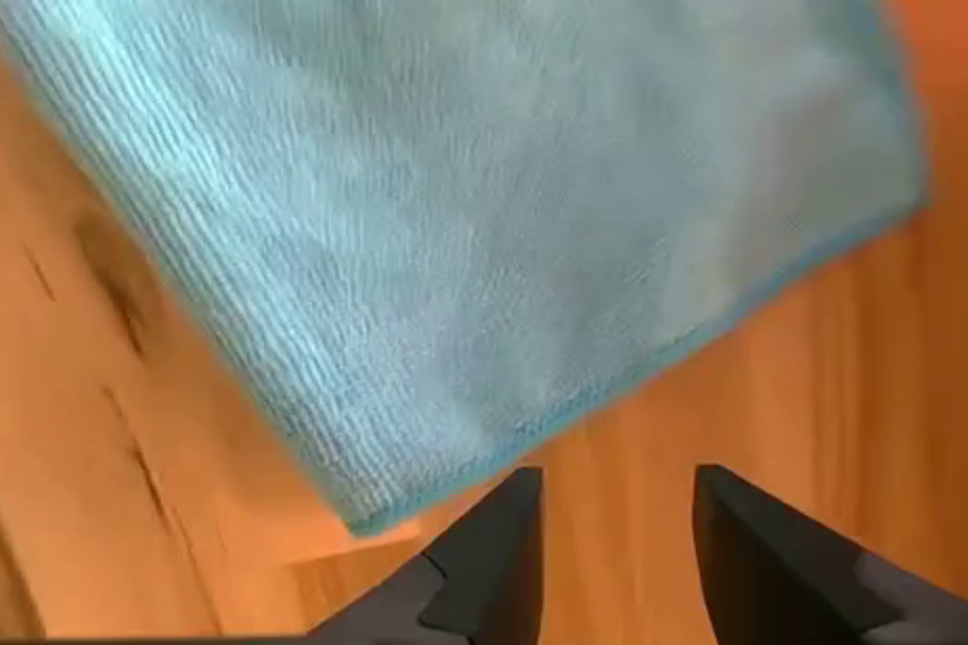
What's the approach-axis offset to the light blue towel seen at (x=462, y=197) from the fingertips, in millimeters? Roughly is fine. Leave out the unit.
62
The light blue towel: does the gripper go up or down in its camera picture to point straight at it?
up
So is the light blue towel left of the fingers, or right of them?
left
